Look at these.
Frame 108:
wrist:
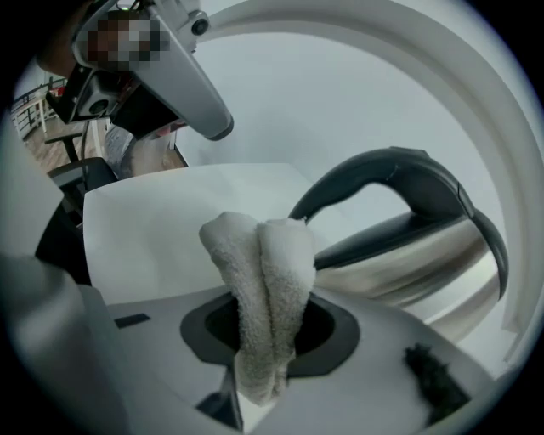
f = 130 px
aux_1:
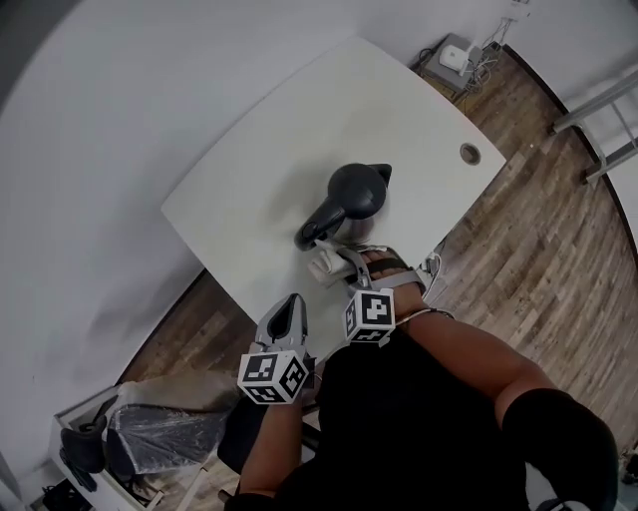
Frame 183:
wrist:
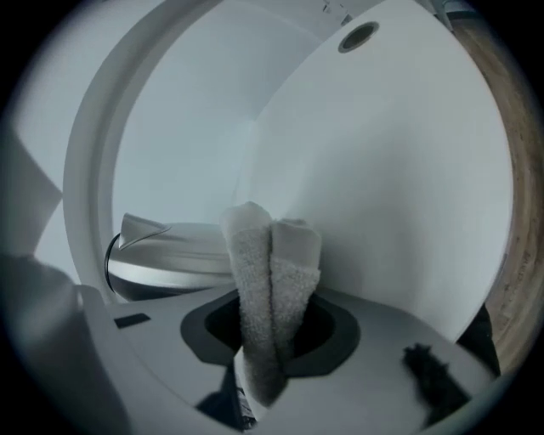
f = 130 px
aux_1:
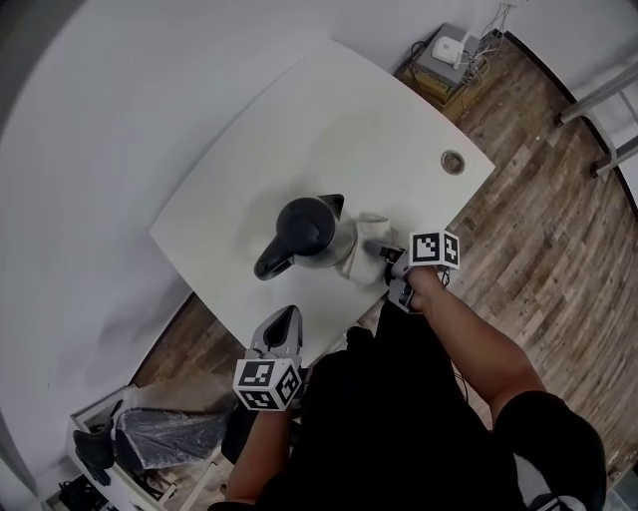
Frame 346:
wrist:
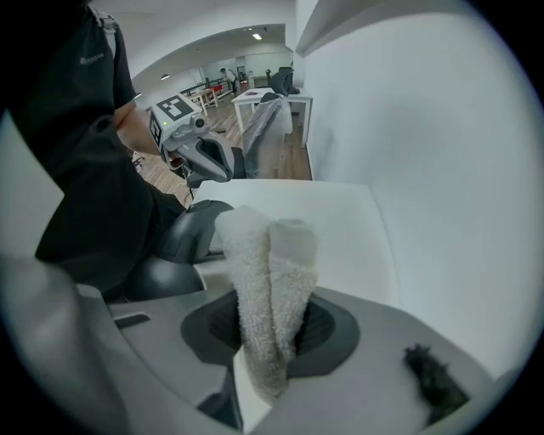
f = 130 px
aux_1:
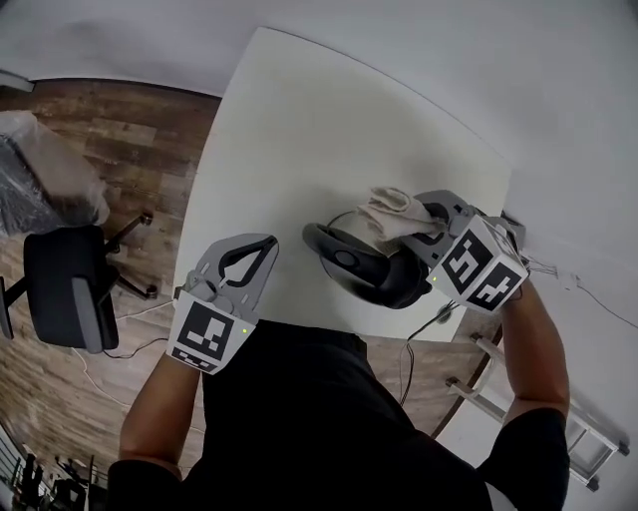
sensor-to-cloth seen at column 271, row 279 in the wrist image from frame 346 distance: 7.1 cm
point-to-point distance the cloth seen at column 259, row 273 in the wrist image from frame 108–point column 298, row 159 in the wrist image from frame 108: 51.3 cm
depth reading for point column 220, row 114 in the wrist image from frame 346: 280.6 cm
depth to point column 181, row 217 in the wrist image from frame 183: 46.5 cm
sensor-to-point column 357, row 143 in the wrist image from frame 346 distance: 44.3 cm
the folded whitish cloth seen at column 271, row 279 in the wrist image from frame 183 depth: 7.6 cm
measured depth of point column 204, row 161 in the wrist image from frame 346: 18.5 cm
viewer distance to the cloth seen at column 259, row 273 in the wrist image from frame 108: 7.5 cm
